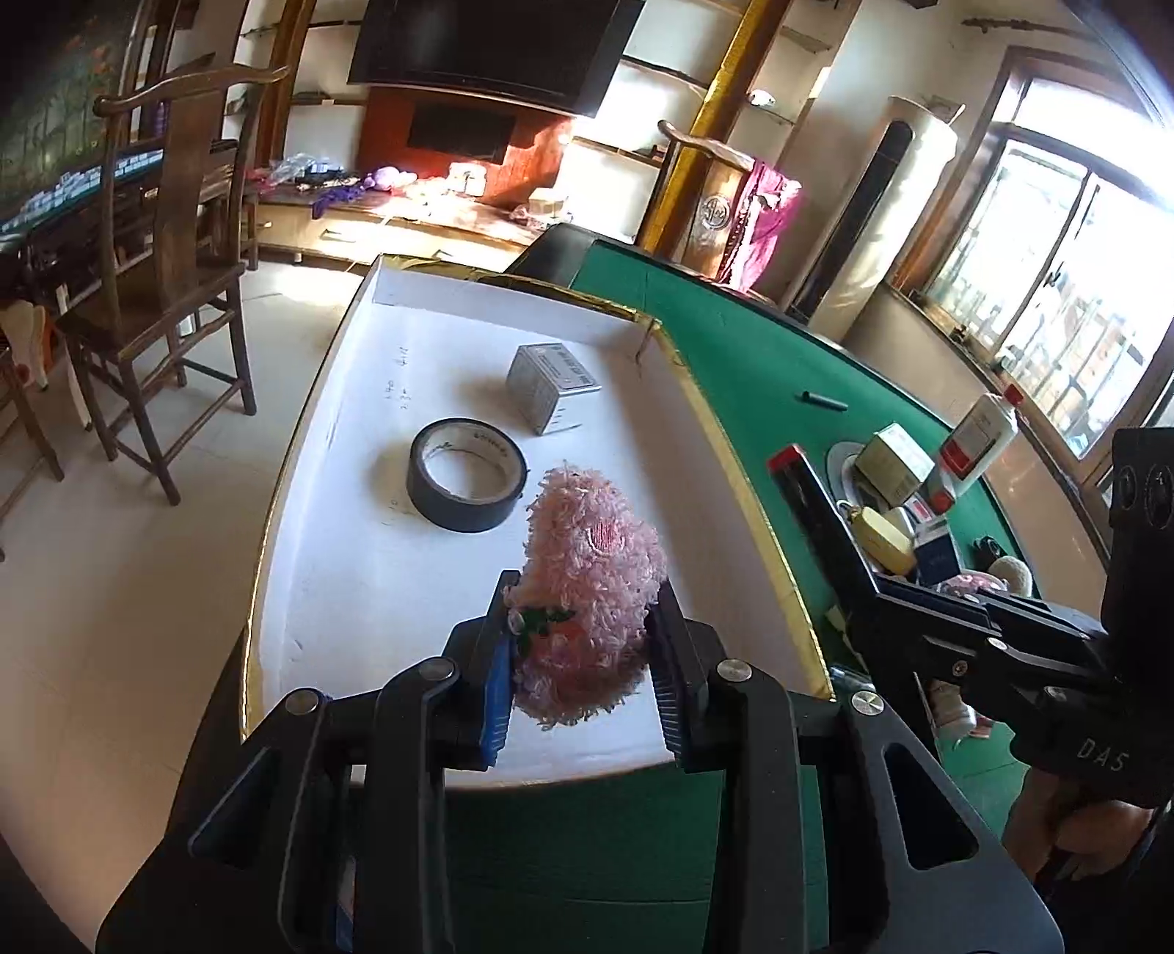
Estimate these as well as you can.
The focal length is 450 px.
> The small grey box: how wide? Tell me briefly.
Best guess: 5.8 centimetres.
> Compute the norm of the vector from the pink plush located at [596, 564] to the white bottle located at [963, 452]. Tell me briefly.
Just about 62.8 centimetres.
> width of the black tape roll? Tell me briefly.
The black tape roll: about 5.5 centimetres.
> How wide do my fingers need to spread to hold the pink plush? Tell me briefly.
It measures about 2.8 centimetres.
